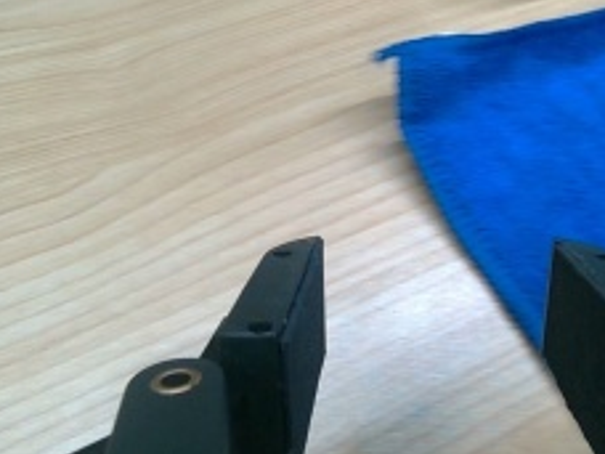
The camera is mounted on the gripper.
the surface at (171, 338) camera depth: 5.7 inches.
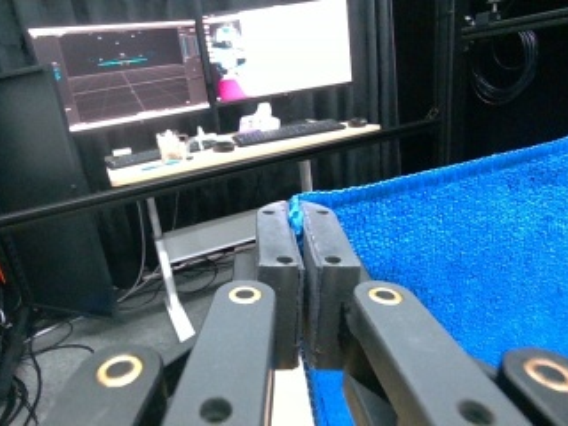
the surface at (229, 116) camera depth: 67.6 inches.
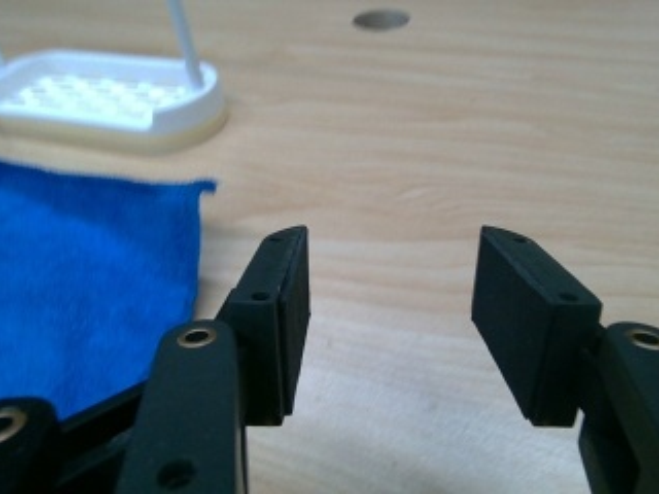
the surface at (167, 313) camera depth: 7.0 inches.
